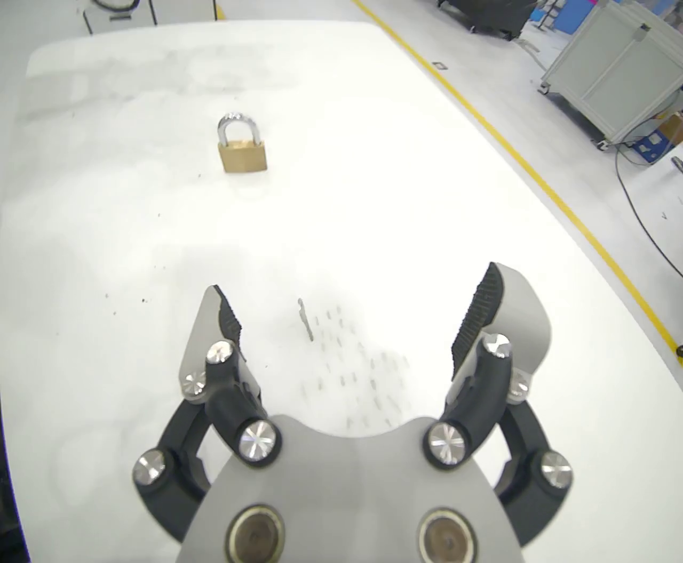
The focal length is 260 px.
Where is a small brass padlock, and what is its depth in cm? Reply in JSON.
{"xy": [238, 155], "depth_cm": 25.6}
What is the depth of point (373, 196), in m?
0.298
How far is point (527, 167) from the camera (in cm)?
174.3
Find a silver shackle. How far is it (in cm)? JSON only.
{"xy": [233, 116], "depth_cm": 22.3}
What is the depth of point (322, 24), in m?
0.488
